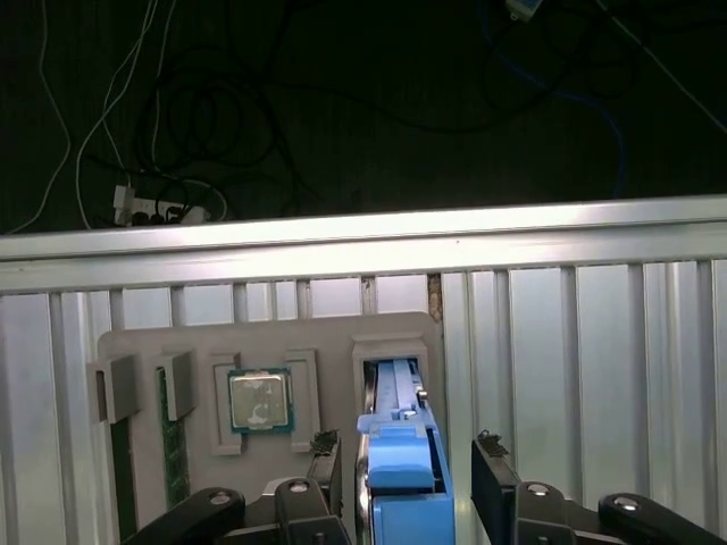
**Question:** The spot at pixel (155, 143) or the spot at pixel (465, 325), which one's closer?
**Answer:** the spot at pixel (465, 325)

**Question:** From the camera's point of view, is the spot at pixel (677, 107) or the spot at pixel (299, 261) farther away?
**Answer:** the spot at pixel (677, 107)

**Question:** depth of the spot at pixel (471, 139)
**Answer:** 1.078 m

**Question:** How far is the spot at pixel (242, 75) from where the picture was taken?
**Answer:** 1.099 m

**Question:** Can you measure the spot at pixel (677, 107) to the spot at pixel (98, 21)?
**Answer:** 1.441 m

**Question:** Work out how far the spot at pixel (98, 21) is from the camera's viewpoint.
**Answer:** 1.125 m

